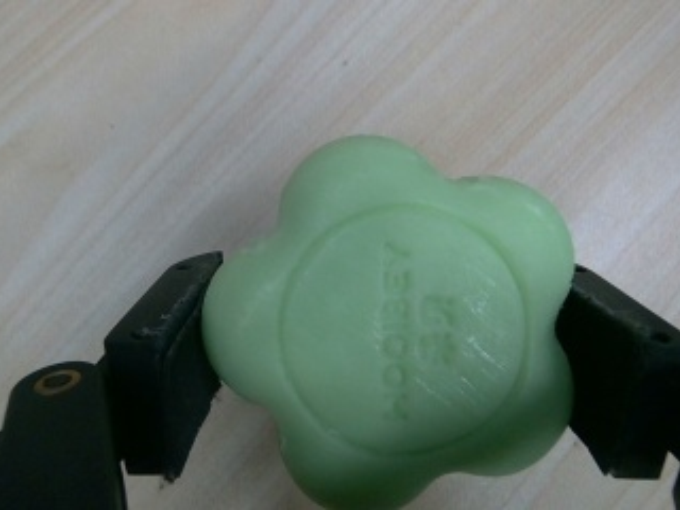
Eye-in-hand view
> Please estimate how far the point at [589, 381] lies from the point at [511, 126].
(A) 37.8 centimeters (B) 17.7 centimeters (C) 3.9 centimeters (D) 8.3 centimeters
D
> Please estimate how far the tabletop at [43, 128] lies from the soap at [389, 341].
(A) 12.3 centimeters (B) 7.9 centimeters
A
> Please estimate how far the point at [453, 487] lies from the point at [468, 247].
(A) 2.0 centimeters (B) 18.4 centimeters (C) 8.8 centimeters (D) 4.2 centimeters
C
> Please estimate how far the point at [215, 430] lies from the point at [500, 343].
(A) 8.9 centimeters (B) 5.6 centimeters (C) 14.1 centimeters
A
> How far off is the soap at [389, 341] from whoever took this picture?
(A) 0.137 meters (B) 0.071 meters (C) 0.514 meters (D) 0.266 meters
B
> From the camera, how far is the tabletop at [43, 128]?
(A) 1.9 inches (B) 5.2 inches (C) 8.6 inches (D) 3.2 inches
B
